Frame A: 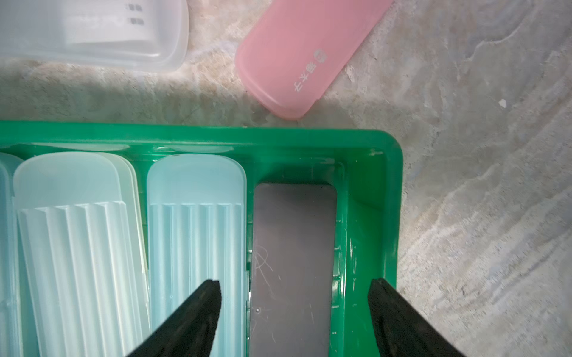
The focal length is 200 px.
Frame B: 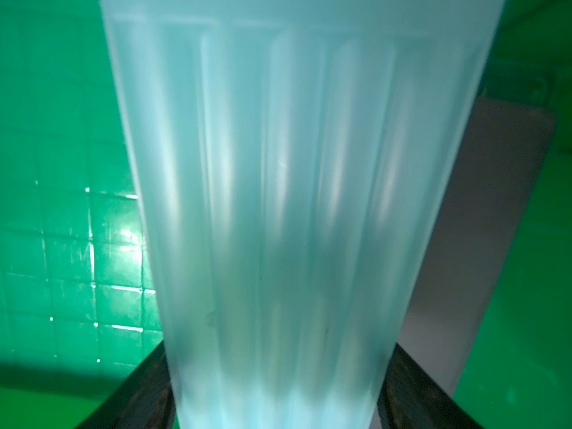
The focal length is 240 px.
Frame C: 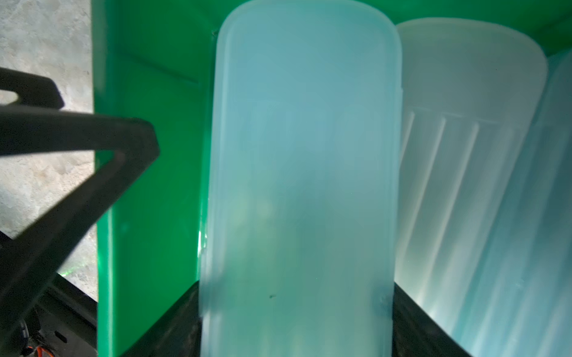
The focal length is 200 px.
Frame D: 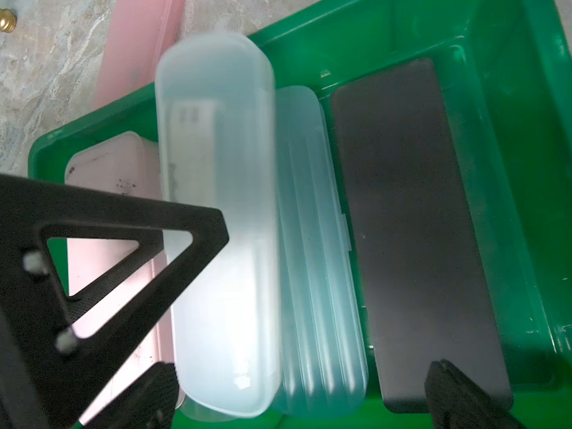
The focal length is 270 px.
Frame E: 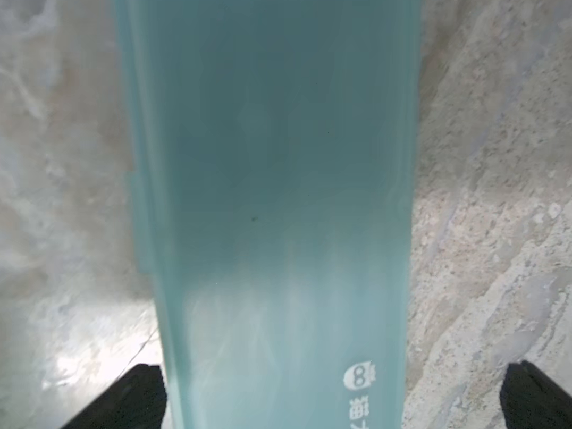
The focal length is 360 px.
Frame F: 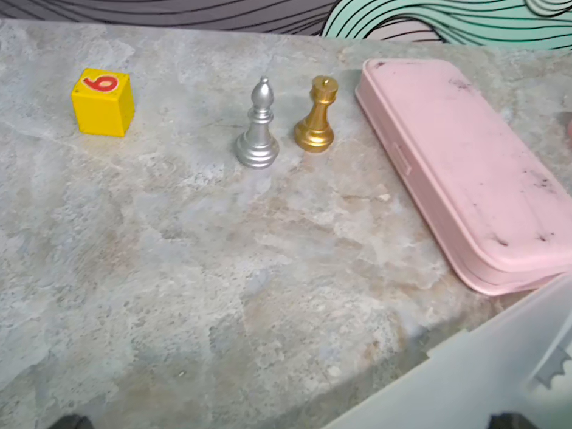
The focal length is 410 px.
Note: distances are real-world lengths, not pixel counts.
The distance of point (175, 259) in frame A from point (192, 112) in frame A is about 11.7 cm.
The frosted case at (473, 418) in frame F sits 18.3 cm from the camera.
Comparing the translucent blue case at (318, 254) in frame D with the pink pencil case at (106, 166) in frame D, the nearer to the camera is the translucent blue case.
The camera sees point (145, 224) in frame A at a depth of 17.5 cm.
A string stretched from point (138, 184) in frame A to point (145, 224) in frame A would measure 3.3 cm.
